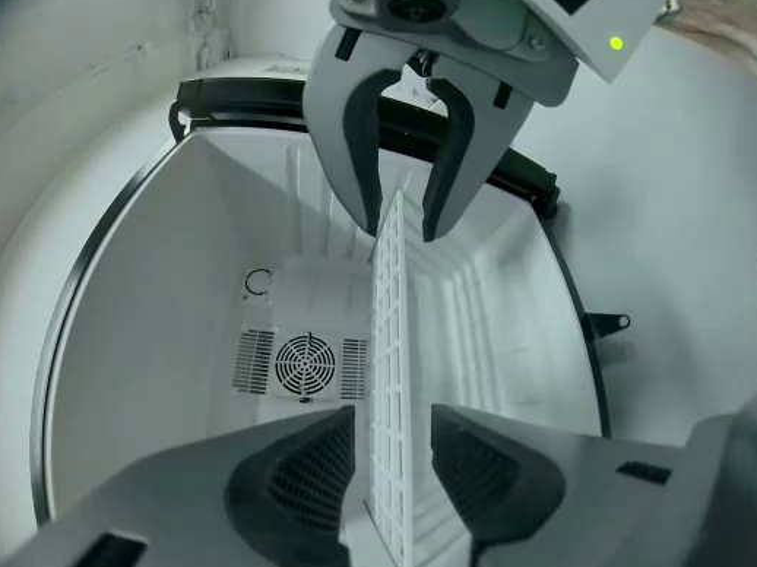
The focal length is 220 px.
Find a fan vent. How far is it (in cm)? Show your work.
Location: (307, 363)
Edge pixels: (283, 387), (326, 343)
Size in the image = √((326 − 283)² + (387 − 343)²) = 62 px
True size ≈ 9.0 cm
Depth = focal length × true size / size in the image = 220 × 9.0 / 62 = 31.9 cm
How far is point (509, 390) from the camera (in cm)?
27.3
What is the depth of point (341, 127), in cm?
7.6
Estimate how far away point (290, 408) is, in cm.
27.2
